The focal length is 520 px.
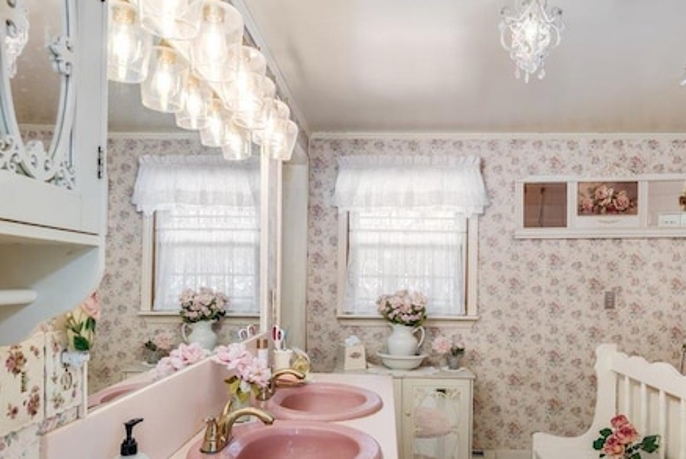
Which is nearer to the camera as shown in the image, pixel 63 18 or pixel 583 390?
pixel 63 18

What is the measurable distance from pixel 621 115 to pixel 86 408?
317 cm

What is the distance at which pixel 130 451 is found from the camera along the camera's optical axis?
1.03 m

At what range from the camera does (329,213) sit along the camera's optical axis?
3.66 metres

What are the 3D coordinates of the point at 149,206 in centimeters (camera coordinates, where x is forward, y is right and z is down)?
(148, -53, -6)

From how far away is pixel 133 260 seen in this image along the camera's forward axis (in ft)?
4.56

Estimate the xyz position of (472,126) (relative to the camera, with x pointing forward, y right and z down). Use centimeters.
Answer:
(346, 86, -68)

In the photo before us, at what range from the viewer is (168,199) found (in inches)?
61.3

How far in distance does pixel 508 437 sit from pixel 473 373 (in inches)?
20.2

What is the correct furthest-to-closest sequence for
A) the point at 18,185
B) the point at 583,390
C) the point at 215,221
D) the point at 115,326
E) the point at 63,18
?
the point at 583,390 → the point at 215,221 → the point at 115,326 → the point at 63,18 → the point at 18,185

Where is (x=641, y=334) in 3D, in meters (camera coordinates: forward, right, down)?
(3.44, 2.04, 0.72)

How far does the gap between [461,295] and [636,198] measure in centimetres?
138

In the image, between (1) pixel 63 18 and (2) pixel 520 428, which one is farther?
(2) pixel 520 428

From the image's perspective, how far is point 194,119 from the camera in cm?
162

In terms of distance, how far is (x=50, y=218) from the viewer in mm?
653

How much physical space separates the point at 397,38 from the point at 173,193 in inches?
45.4

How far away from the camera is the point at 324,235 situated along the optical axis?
364cm

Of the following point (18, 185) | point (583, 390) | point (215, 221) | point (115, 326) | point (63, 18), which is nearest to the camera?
point (18, 185)

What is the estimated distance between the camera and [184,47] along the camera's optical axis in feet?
4.78

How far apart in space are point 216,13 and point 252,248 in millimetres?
1026

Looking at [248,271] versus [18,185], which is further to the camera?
[248,271]

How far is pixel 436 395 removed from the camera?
10.4ft

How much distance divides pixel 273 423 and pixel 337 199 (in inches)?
87.6
